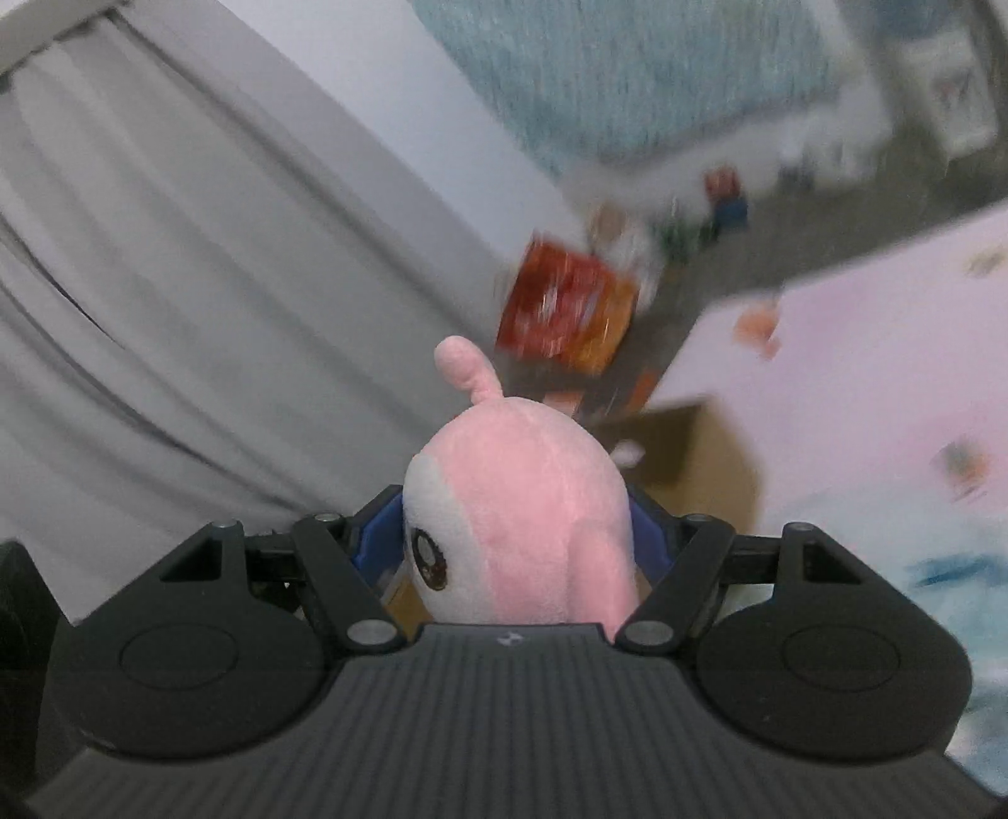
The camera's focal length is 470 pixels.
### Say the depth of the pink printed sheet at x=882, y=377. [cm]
34.2

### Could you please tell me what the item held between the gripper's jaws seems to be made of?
It seems to be made of soft, plush fabric.

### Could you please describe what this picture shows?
A dark gripper holds a pink and white plush toy in a tilted, blurry view of a room with grey curtains, an open cardboard box and a pale pink and blue printed surface.

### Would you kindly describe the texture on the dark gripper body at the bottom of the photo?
Its surface has a series of parallel raised ridges.

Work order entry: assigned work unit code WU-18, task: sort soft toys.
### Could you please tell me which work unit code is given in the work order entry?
The work unit code given is WU-18.

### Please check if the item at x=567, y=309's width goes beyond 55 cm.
no

